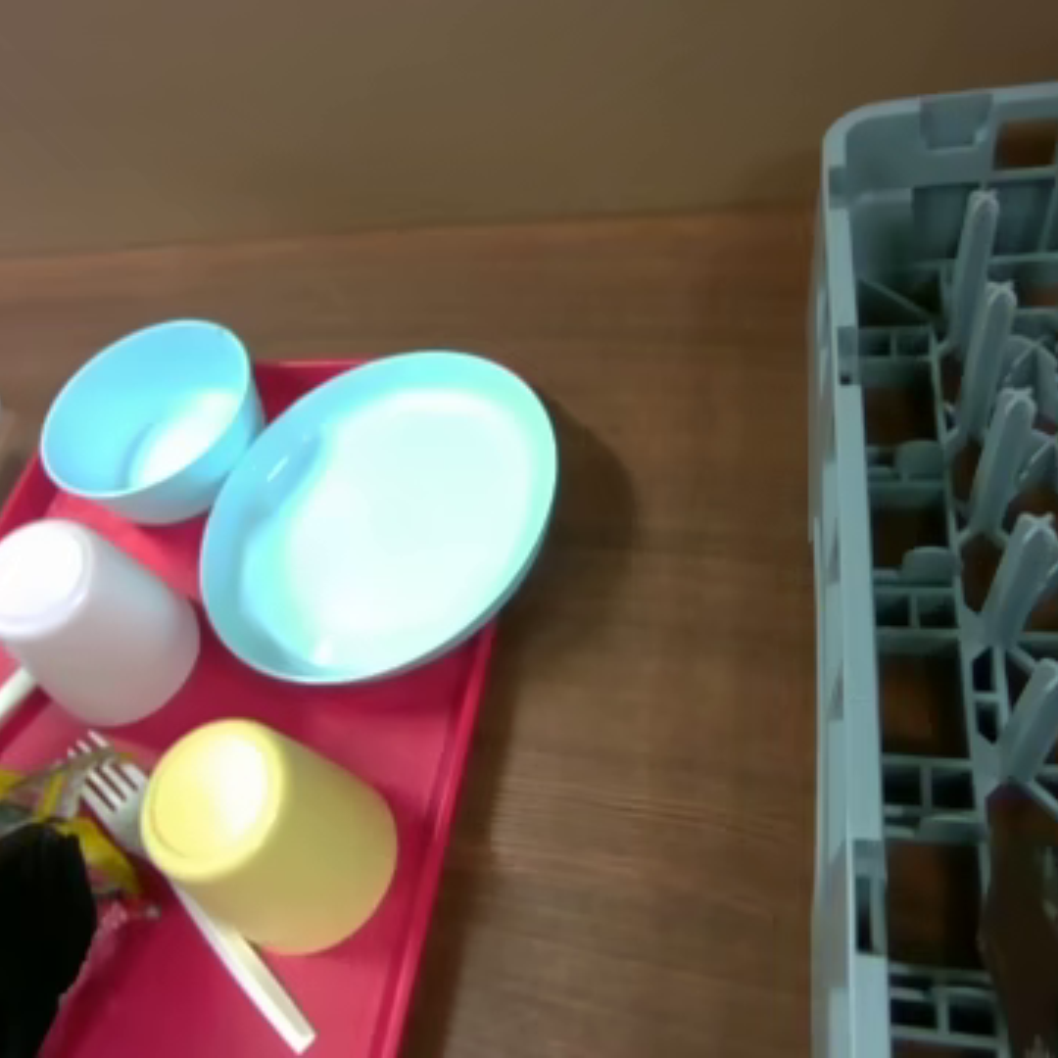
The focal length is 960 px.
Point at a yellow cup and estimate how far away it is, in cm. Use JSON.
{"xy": [265, 824], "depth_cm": 31.2}
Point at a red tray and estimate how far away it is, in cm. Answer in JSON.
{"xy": [163, 1003], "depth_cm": 37.0}
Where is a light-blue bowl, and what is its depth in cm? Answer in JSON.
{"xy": [157, 415], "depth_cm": 54.3}
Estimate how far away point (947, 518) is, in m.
0.396
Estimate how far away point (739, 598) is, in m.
0.414
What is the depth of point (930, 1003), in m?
0.309
